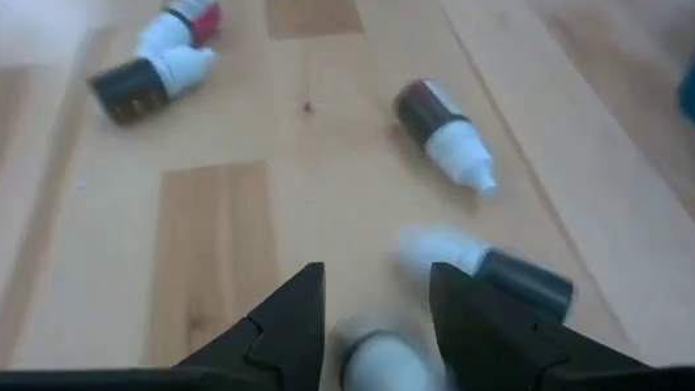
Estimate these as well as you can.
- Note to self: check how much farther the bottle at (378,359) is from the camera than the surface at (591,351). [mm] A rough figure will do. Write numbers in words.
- Thirty-three millimetres.
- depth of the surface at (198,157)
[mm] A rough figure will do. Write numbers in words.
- One hundred fifty-seven millimetres.
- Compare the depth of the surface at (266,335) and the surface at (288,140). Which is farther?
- The surface at (288,140).
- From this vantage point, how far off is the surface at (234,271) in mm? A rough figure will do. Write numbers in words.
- One hundred twenty-nine millimetres.
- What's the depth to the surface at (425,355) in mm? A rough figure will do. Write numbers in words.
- One hundred fifteen millimetres.
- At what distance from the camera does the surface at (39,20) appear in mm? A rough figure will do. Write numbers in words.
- Two hundred ten millimetres.
